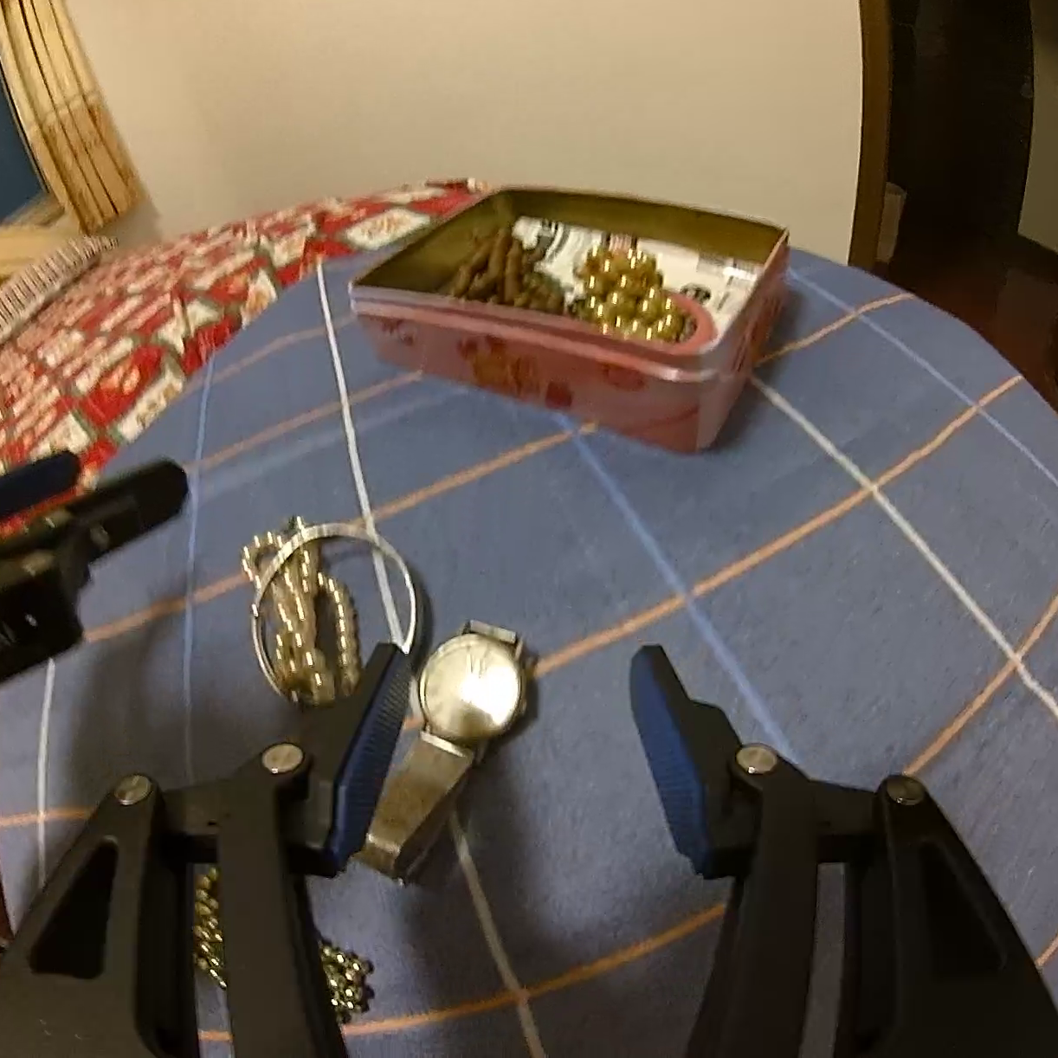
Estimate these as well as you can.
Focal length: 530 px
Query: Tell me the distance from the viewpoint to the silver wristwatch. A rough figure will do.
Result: around 15 centimetres
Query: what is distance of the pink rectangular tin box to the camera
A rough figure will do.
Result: around 27 centimetres
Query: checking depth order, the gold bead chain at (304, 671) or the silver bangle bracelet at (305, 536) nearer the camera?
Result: the gold bead chain
